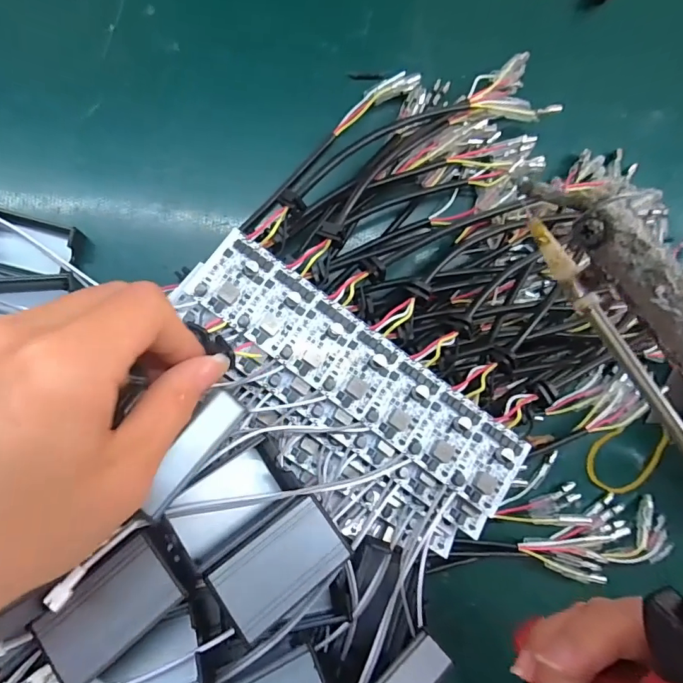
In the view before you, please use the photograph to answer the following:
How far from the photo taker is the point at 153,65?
239mm

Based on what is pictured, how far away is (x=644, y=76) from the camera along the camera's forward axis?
318mm

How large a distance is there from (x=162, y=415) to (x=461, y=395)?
5.65 inches

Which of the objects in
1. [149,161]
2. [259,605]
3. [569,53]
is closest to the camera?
[259,605]

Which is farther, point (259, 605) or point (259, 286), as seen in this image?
point (259, 286)

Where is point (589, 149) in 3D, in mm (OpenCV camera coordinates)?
(144, -115, 298)

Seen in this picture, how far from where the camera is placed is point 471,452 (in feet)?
0.731

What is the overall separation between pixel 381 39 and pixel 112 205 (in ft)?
0.607

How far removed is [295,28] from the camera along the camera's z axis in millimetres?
258

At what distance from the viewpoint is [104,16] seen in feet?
0.766

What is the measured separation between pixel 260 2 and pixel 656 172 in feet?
0.849

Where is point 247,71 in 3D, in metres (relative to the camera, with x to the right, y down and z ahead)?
(-0.056, -0.154, 0.252)

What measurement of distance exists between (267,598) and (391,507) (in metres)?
0.079

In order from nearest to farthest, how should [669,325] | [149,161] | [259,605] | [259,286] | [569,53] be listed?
1. [669,325]
2. [259,605]
3. [259,286]
4. [149,161]
5. [569,53]

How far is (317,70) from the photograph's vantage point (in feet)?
0.855

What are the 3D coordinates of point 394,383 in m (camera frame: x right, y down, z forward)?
(0.022, 0.020, 0.218)

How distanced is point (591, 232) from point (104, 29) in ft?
0.875

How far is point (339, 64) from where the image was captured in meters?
0.265

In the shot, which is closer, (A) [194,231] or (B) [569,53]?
(A) [194,231]

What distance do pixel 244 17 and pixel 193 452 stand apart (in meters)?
0.246

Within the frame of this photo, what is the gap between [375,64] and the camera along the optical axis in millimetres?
270

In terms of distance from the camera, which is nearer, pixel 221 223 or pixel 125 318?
pixel 125 318

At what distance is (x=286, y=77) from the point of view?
257 mm
